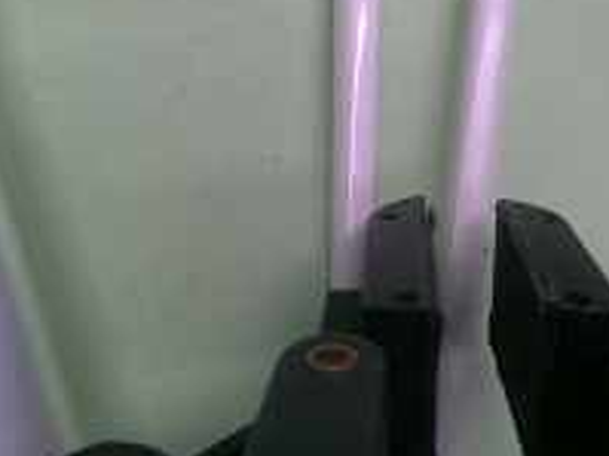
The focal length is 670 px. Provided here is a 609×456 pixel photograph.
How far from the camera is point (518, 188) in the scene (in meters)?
0.12

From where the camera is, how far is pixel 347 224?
10.7 cm

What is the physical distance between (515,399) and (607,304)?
0.76 inches

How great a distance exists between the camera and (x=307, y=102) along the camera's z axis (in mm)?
109

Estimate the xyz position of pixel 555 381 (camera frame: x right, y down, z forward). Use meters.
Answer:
(0.029, 0.017, 0.072)

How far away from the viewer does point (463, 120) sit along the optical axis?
11.5 cm

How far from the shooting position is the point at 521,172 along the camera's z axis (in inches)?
4.60

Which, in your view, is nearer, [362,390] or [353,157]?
[362,390]

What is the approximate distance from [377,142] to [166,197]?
35mm

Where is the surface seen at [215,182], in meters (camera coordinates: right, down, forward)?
(-0.013, -0.007, 0.105)

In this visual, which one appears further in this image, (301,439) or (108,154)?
(108,154)

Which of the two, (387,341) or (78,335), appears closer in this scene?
(387,341)

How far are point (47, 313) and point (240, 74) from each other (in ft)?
0.15

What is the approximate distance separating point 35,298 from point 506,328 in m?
0.07

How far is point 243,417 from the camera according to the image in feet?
0.34

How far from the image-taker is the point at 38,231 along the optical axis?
3.76 inches

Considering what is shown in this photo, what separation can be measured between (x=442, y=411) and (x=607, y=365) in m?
0.04

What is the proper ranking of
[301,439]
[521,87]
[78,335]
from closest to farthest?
[301,439]
[78,335]
[521,87]

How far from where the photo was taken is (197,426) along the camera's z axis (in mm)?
100

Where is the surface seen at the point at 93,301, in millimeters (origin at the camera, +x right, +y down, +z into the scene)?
(-29, 10, 98)

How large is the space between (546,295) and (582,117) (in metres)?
0.06

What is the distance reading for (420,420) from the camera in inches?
2.94

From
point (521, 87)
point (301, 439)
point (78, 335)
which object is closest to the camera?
point (301, 439)
